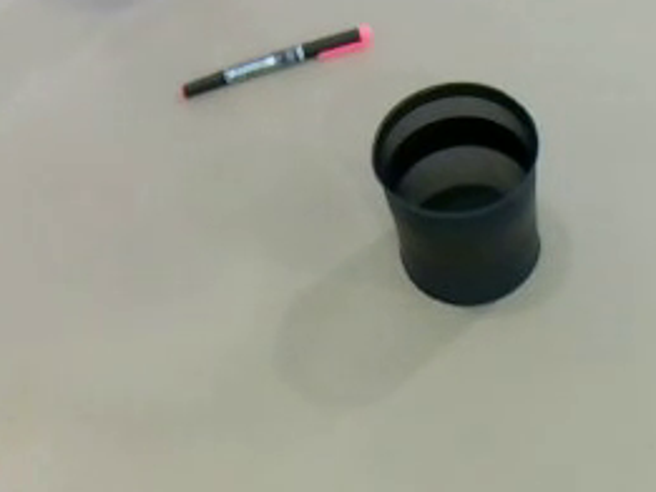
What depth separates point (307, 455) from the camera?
490 mm

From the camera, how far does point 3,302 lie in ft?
1.939

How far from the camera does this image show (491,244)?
18.11 inches

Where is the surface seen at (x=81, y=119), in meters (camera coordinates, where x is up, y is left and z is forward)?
(0.096, 0.182, 0.656)

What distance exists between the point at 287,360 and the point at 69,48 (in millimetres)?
339

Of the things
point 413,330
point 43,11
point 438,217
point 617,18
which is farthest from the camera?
point 43,11

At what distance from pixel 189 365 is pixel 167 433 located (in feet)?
0.140

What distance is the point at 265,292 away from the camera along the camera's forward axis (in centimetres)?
54.7

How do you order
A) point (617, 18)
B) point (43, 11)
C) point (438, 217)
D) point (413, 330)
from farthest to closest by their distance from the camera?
point (43, 11)
point (617, 18)
point (413, 330)
point (438, 217)

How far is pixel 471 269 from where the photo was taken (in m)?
0.480

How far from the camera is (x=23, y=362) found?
22.17 inches

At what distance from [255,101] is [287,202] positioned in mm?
90

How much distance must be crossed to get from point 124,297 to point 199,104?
0.151 m

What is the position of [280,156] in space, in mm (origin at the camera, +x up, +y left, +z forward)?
(58, 32, 596)

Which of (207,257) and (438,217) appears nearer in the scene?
(438,217)

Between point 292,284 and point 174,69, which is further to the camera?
point 174,69

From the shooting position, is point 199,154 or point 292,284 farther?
point 199,154

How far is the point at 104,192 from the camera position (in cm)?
61.6

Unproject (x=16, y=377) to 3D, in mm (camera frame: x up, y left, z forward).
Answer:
(-77, 201, 559)

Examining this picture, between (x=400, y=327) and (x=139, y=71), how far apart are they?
11.64 inches

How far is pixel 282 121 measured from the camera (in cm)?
61.1

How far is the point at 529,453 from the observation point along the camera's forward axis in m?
0.463

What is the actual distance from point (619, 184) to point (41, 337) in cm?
37.3
